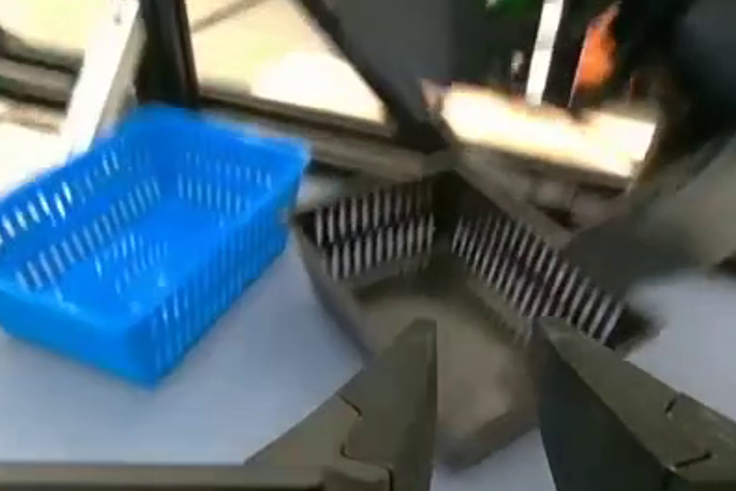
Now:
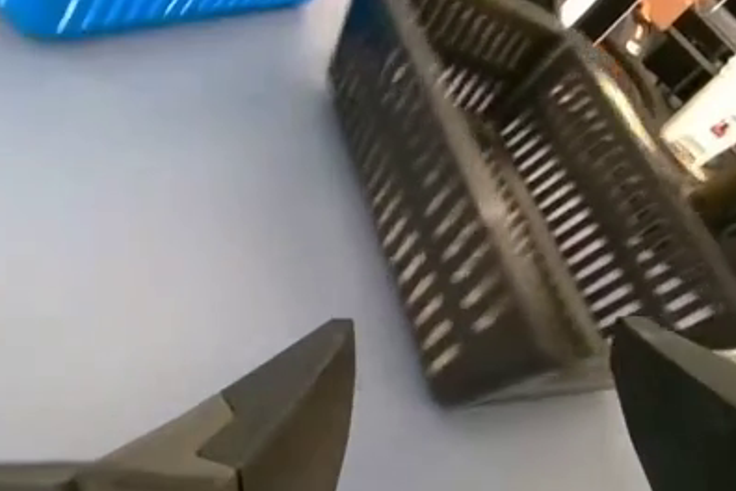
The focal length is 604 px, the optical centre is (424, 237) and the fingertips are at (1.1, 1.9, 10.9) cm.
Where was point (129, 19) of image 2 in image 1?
[196, 333]
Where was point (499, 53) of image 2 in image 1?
[415, 200]
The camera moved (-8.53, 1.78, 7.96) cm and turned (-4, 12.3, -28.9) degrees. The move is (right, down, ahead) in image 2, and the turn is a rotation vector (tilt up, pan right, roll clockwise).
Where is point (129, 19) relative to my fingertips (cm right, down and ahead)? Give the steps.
In image 1: (196, 333)
Lens distortion: small
Corrected for the turn = (196, 333) rotated by (4, -12.3, 28.9) degrees = (28, 130)
Disparity in y = 130 - 19 = 111 px
Pixels from centre = 130 - 237 = -107 px
Depth = (focal length * move down - pixels from centre * move ahead) / disparity = (604 * 1.78 - (-107) * 7.96) / 111 = (1075.12 - (-851.72)) / 111 = 1926.84 / 111 = 17.4 cm
Right of the camera = (x - centre x) * depth / focal length = (129 - 424) * 17.4 / 604 = -8.5 cm
Down from the camera = (y - centre y) * depth / focal length = (19 - 237) * 17.4 / 604 = -6.3 cm
Offset = (right, down, depth) - fingertips = (-8.5, -6.3, 17.4) - (1.1, 1.9, 10.9) = (-9.6, -8.2, 6.5) cm
Between the fingers? no
